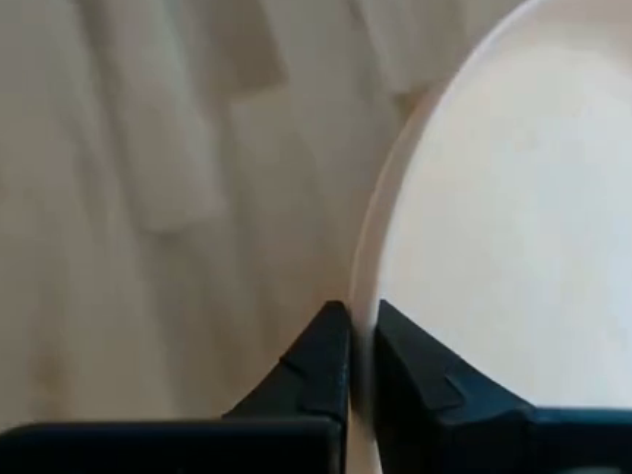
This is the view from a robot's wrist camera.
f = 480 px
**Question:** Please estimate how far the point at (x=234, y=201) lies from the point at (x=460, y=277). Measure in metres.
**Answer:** 0.112 metres.

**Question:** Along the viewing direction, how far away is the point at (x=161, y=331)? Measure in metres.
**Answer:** 0.206 metres.

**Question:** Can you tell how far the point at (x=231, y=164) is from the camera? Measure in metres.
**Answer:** 0.216 metres.

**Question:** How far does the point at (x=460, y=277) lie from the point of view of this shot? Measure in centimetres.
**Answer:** 13.9 centimetres.

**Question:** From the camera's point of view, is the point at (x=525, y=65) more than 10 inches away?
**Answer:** Nope.

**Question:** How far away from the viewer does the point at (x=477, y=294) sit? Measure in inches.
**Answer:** 5.6 inches.

